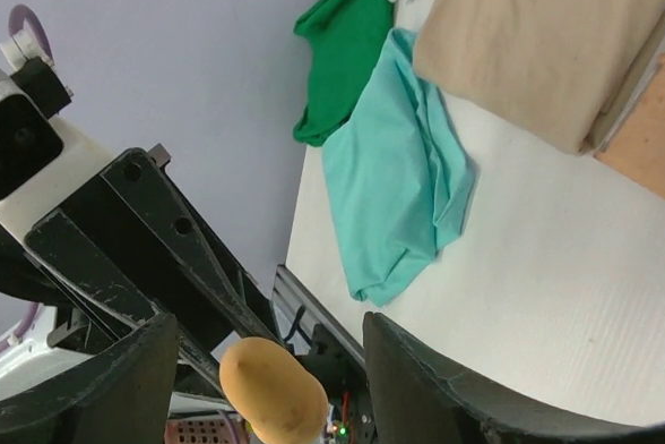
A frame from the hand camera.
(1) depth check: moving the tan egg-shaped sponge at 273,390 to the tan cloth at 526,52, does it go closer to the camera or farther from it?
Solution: farther
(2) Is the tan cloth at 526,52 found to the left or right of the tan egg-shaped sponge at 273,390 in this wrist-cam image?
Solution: right
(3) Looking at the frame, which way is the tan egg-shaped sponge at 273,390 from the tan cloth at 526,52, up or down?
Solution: down
